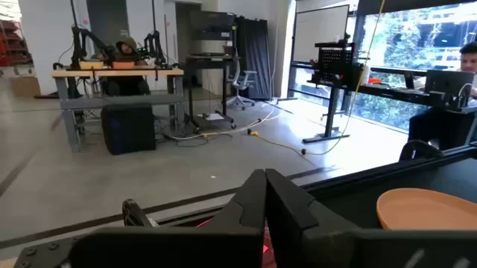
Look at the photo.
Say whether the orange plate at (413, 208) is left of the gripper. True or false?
False.

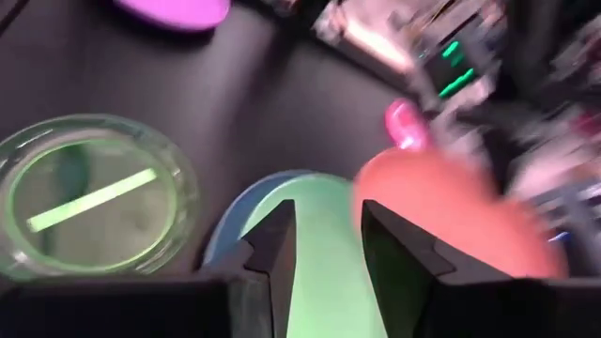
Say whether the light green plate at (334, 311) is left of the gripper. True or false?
False.

